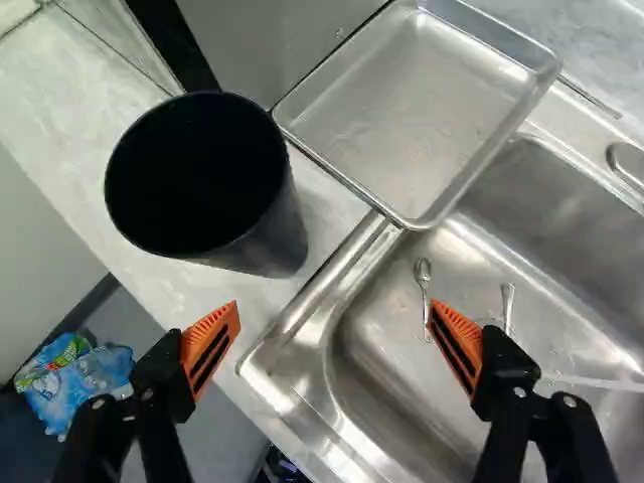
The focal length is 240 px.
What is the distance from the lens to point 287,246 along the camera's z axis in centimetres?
16.7

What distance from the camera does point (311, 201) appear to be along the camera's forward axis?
284mm

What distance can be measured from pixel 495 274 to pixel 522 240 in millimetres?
79

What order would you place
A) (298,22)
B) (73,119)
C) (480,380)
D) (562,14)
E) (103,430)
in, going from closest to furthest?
1. (103,430)
2. (480,380)
3. (298,22)
4. (562,14)
5. (73,119)

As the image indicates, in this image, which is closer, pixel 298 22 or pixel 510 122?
pixel 298 22

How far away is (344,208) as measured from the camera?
282mm

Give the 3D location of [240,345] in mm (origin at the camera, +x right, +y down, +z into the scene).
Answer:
(-96, 98, 254)

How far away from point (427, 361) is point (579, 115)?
0.438 m

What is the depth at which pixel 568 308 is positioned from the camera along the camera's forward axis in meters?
0.437

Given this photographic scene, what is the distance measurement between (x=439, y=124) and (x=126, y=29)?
317 millimetres

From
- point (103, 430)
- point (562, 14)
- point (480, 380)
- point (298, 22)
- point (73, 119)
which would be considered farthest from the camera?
point (73, 119)

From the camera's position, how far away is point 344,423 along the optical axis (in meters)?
0.235

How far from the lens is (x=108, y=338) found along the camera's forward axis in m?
1.083

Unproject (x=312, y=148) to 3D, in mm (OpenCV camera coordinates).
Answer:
(-24, -131, 297)

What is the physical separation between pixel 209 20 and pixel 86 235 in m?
0.277

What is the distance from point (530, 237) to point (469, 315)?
174 millimetres

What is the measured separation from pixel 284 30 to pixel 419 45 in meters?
0.221

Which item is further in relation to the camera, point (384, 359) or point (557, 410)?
point (384, 359)

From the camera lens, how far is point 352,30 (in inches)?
11.70

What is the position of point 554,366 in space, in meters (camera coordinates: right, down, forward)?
(0.411, 0.207, 0.430)

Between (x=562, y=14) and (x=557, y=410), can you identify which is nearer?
(x=557, y=410)

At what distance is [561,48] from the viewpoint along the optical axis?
301mm

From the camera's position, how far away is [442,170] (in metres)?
0.287
